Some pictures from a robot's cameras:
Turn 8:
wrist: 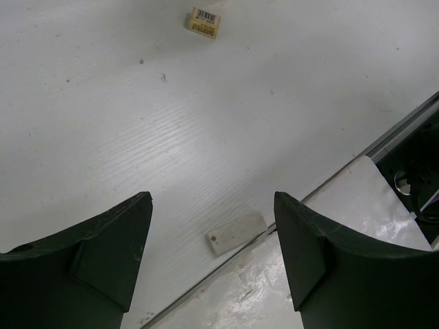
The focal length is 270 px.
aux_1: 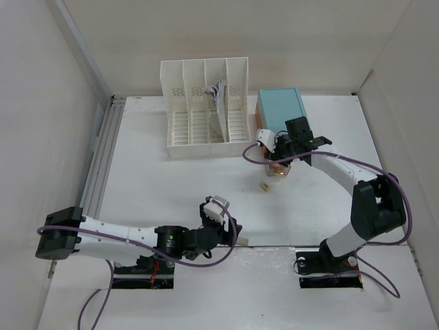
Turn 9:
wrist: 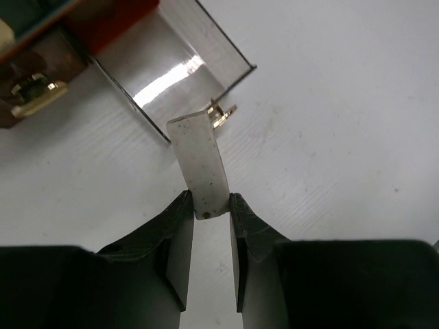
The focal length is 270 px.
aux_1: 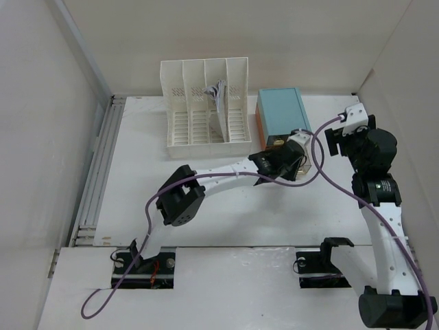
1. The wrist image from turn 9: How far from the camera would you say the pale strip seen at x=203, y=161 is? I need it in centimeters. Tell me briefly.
Somewhere near 12.9 cm.
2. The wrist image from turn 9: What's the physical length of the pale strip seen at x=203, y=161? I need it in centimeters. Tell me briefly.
Probably 5.2 cm.
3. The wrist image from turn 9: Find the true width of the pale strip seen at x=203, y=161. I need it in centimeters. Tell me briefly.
Looks like 2.0 cm.
